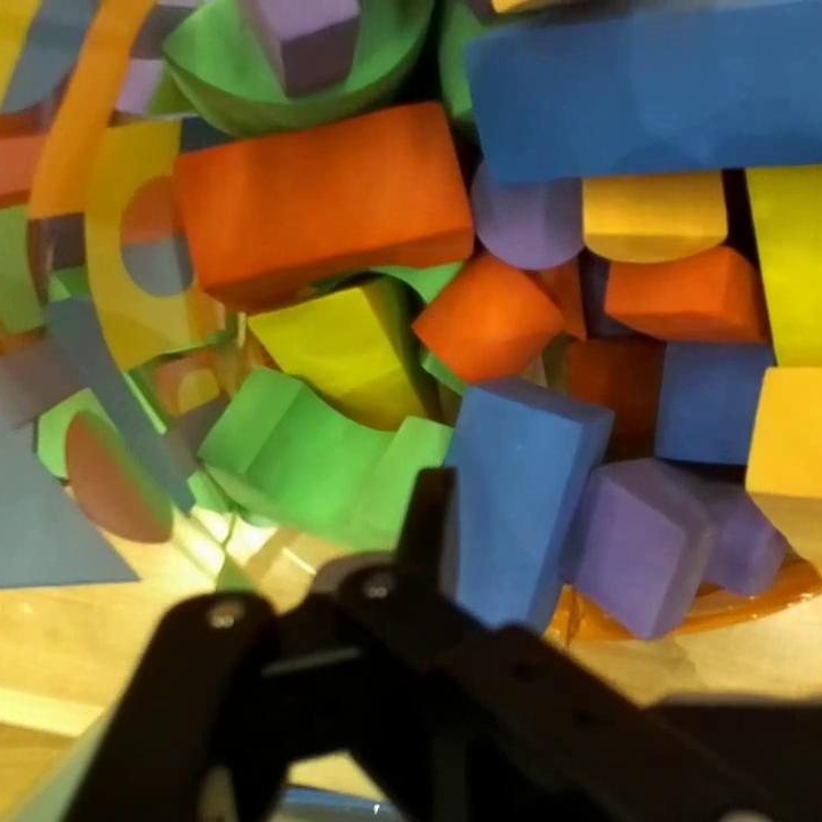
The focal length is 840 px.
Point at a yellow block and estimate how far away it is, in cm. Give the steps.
Position in the image: (654, 218)
Edge pixels: (583, 222), (727, 214)
Span in the image = √((727 − 583)² + (222 − 214)²) = 144 px
True span ≈ 3.8 cm
Distance from the camera = focal length × true span ÷ span in the image = 840 × 3.8 ÷ 144 = 22.2 cm
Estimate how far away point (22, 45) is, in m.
0.17
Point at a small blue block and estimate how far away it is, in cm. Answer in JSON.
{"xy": [710, 372], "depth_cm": 26.2}
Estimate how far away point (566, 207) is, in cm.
23.3
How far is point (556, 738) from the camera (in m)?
0.08
